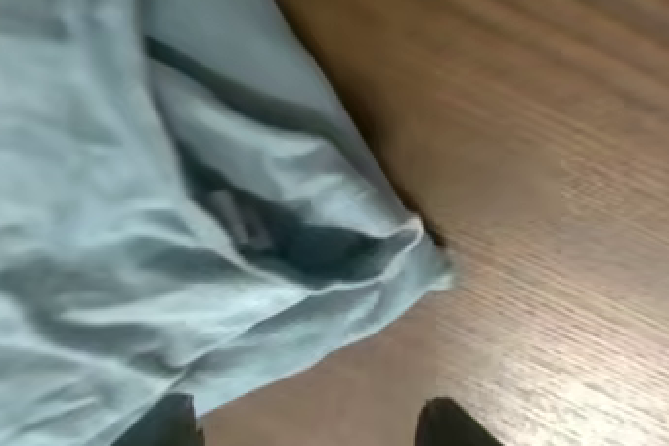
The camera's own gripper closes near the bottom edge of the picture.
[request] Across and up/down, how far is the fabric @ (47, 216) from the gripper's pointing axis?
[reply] 8.9 centimetres left / 2.5 centimetres down
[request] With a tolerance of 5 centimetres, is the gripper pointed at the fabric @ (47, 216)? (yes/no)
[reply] No
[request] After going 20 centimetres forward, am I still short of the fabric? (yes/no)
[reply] No
